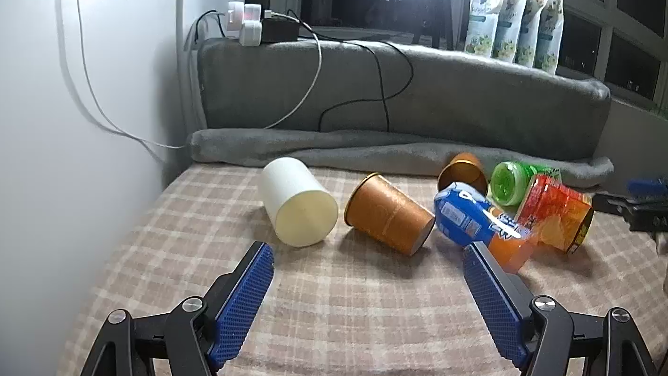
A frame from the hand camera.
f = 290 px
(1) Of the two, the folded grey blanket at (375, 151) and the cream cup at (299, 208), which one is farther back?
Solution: folded grey blanket
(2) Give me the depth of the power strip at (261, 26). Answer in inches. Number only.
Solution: 16.1
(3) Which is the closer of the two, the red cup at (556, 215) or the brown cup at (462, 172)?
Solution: red cup
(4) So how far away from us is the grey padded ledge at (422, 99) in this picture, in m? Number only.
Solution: 0.471
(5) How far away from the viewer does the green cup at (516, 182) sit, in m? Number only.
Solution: 0.376
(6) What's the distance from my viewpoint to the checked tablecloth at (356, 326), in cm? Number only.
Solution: 22.6
